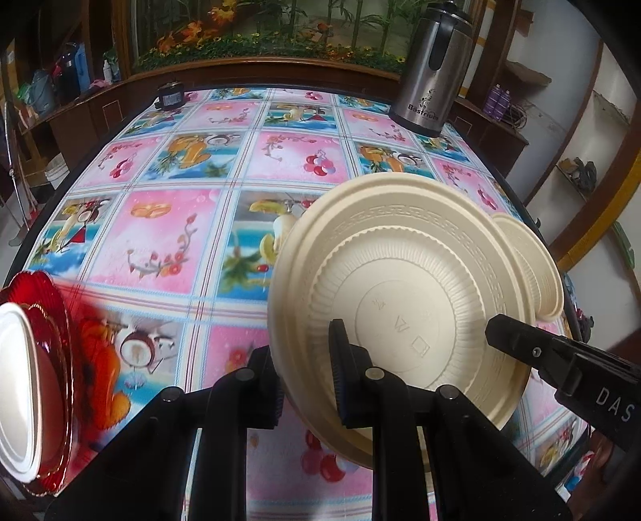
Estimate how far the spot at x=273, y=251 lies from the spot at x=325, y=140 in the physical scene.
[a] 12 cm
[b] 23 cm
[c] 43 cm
b
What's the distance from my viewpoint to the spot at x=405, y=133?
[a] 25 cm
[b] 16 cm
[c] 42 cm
c
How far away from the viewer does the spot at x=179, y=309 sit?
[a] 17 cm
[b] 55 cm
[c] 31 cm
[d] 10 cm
a
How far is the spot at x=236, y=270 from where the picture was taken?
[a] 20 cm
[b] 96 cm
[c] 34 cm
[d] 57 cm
a
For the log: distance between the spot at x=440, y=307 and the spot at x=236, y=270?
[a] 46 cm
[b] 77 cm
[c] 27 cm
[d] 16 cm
d
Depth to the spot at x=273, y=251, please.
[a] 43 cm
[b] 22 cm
b
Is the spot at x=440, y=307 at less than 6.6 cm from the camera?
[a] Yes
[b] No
b
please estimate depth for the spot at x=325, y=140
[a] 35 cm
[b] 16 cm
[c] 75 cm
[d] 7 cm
a
